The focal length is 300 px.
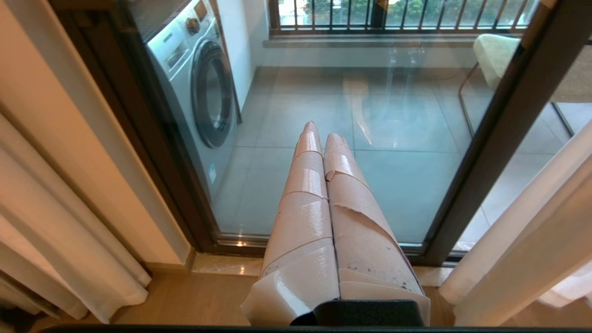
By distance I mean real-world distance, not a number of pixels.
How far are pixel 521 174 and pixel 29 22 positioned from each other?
2.07 m

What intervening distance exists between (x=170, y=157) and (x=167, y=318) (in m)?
0.71

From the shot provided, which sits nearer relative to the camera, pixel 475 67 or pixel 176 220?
pixel 475 67

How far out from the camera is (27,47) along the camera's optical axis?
0.58 meters

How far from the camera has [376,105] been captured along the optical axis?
81.0 cm

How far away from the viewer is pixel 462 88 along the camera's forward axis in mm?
696

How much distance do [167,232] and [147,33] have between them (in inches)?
28.45

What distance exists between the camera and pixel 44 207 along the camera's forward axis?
0.79 m

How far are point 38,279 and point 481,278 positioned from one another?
150.2 cm

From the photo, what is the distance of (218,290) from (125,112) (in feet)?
2.67

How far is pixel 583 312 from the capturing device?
44.61 inches

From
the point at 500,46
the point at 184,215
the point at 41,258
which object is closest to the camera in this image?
the point at 500,46

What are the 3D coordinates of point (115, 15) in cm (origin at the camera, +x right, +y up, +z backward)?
(-37.7, 33.0, -61.1)

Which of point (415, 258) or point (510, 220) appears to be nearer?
point (510, 220)

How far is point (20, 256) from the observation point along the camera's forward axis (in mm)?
931

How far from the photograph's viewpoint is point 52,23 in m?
0.62

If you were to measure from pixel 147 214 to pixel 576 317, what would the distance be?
5.334ft

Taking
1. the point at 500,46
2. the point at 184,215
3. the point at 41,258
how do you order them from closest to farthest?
the point at 500,46, the point at 41,258, the point at 184,215

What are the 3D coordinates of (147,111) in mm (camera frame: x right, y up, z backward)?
(-390, 163, -775)

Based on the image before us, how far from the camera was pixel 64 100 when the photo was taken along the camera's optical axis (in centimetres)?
66.8

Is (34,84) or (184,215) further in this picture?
(184,215)

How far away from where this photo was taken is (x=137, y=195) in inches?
36.71

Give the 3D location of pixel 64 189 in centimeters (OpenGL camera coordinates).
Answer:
(-66.8, -4.5, -84.8)
